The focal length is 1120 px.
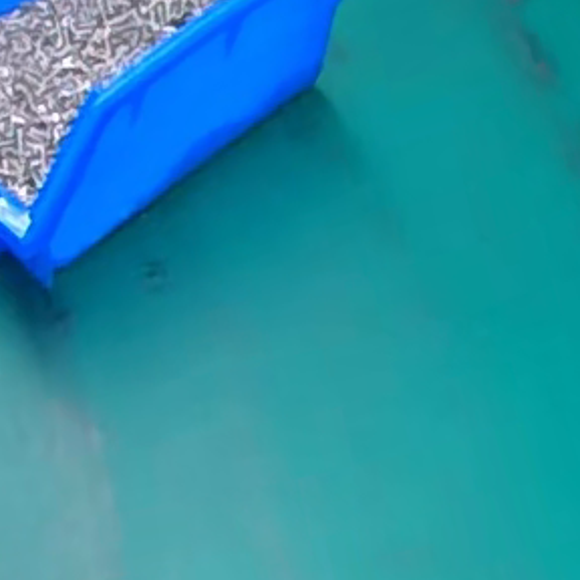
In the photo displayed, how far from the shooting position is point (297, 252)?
1.113 feet

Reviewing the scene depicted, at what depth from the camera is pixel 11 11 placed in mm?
360

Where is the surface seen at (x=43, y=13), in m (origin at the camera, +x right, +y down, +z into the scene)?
(-0.081, -0.091, 0.363)

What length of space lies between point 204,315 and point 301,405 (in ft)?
0.125

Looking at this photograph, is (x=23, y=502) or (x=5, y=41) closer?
(x=23, y=502)

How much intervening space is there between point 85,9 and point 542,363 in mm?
186

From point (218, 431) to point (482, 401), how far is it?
0.240 ft

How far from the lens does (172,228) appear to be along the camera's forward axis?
0.335 m

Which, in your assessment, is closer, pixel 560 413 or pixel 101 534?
pixel 101 534

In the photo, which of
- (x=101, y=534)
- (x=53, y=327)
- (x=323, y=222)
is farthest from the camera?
(x=323, y=222)

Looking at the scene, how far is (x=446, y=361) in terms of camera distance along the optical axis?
0.320 m

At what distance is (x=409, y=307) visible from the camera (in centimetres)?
33.0

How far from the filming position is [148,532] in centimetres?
28.5

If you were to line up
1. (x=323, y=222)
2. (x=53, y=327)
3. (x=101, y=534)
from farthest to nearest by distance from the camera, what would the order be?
(x=323, y=222) > (x=53, y=327) > (x=101, y=534)

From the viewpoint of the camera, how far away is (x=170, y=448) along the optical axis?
0.986 feet

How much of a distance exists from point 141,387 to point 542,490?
11.0 centimetres

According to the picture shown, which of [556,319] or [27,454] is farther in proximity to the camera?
[556,319]

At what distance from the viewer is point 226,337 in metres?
0.319

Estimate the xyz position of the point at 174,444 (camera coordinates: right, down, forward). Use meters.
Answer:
(-0.031, 0.041, 0.301)

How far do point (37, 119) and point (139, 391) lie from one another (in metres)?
0.091

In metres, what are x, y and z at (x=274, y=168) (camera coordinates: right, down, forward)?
(-0.005, -0.039, 0.360)

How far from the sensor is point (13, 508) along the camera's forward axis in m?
0.282

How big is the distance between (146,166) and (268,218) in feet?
0.158
